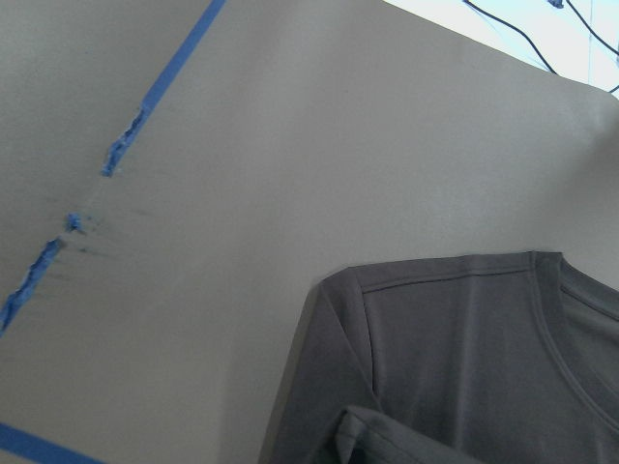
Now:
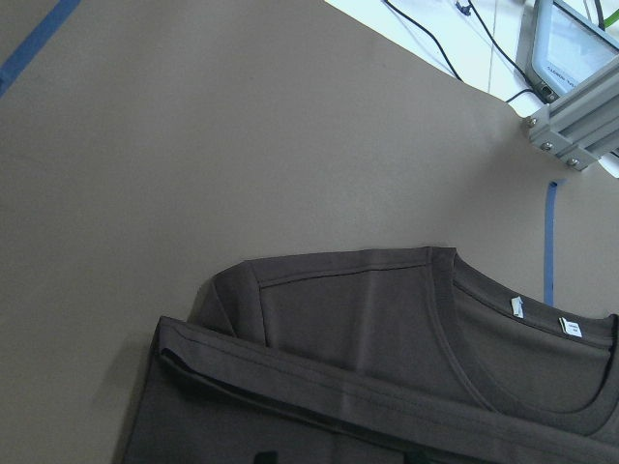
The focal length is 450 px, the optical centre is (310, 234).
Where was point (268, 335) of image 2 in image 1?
[372, 337]
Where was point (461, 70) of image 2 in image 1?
[555, 62]
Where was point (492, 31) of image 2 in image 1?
[589, 20]
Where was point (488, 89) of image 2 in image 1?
[588, 80]
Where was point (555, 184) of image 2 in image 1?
out of view
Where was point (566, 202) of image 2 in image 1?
out of view
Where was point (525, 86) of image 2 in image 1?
out of view
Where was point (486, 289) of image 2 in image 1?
[597, 293]
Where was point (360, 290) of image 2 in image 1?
[461, 295]
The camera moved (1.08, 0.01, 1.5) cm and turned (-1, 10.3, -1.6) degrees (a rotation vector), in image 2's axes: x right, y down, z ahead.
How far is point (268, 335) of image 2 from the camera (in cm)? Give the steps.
In image 1: (372, 337)
Lens distortion: small
With the camera's turn undone = (372, 337) rotated by (1, -10.3, 1.6) degrees = (288, 329)
Shift in x = 288 − 268 = 20 px
Pixels from centre = 288 − 310 = -22 px
Depth = (focal length × move right − pixels from centre × move ahead) / shift = (450 × 1.08 − (-22) × 1.5) / 20 = (486 − (-33)) / 20 = 519 / 20 = 25.9 cm
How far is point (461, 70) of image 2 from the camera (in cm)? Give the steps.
In image 1: (555, 62)
Lens distortion: small
With the camera's turn undone = (555, 62) rotated by (1, -10.3, 1.6) degrees = (464, 72)
Shift in x = 464 − 461 = 3 px, too small to triangulate
Depth by eye ≈ 59.8 cm
